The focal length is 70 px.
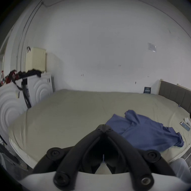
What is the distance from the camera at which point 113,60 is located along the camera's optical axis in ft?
3.466

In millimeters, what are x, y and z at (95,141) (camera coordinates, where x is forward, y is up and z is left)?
(71, -53, 1)

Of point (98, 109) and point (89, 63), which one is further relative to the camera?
point (89, 63)

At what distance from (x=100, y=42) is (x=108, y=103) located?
1011 mm

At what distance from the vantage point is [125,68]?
1077 millimetres

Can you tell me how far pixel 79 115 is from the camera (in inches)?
21.32

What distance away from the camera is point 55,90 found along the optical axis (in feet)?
4.386

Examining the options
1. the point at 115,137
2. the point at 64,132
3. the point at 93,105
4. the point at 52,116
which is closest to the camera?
the point at 115,137

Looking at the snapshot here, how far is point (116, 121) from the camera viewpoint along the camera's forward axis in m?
0.471

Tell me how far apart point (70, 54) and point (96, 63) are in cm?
50.2

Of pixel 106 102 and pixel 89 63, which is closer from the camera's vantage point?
pixel 106 102

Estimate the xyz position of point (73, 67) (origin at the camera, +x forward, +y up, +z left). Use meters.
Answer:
(1.154, 0.494, 0.404)

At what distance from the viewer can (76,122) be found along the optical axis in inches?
18.36

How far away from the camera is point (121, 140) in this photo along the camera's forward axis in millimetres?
65

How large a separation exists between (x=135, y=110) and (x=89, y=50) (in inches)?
44.38

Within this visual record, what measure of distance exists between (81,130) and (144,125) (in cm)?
43.7

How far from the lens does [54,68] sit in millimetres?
1184

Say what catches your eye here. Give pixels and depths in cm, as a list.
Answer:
- blue shirt [144, 132]: 33.8 cm
